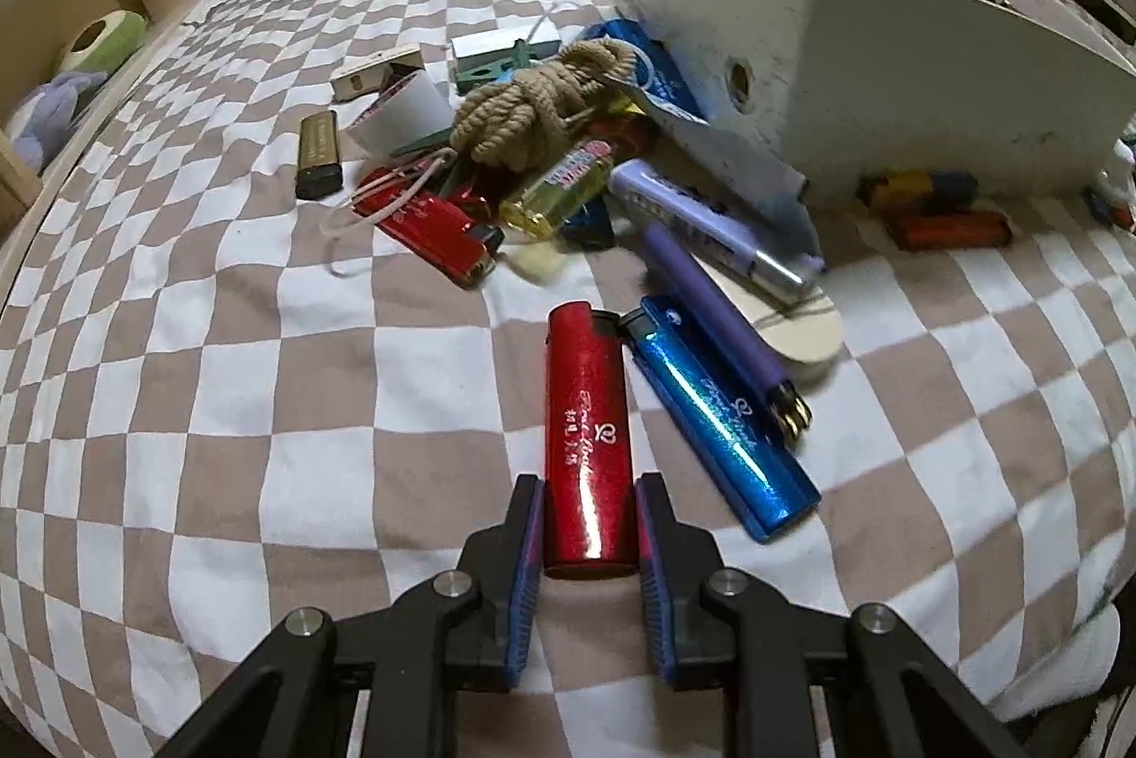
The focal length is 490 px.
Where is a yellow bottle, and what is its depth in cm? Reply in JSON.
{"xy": [563, 189], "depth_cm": 16.3}
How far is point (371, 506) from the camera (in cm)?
12.4
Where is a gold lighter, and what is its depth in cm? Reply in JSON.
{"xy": [319, 153], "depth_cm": 20.1}
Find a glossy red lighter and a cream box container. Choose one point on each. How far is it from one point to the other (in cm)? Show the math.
Glossy red lighter: pixel (588, 437), depth ≈ 12.3 cm
Cream box container: pixel (855, 49), depth ≈ 11.8 cm
Gap in the image plane ≈ 15.0 cm
Depth gap = 12.3 − 11.8 = 0.5 cm
Straight-line distance = √(gap in the image plane² + depth gap²) = √(15.0² + 0.5²) = 15.0 cm
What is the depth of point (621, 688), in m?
0.100
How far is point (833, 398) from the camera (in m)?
0.143
